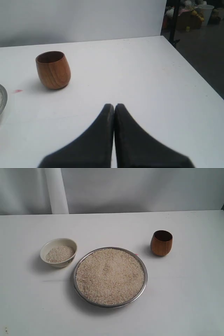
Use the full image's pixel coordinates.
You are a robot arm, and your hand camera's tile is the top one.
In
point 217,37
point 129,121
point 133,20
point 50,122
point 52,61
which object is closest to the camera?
point 129,121

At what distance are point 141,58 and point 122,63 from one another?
0.07 metres

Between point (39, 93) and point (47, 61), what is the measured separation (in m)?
0.08

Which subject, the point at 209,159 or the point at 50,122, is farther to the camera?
the point at 50,122

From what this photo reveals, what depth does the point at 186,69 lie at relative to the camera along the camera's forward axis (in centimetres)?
49.8

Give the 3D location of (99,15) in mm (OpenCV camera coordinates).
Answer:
(-47, -231, 650)

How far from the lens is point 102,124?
9.1 centimetres

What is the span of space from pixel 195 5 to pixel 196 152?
11.482ft

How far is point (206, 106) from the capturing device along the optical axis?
372 mm

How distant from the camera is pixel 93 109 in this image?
372 mm

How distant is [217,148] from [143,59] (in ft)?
1.07

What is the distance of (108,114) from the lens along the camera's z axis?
0.11 m

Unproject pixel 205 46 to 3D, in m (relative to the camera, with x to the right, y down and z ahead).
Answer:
(1.313, -0.430, 2.434)

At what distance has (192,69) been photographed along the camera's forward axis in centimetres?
49.4

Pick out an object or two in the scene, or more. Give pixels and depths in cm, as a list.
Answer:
- wooden cup (53, 69): 39.1 cm

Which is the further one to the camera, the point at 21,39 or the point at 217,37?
the point at 217,37

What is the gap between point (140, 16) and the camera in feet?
2.17

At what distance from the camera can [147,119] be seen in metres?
0.35
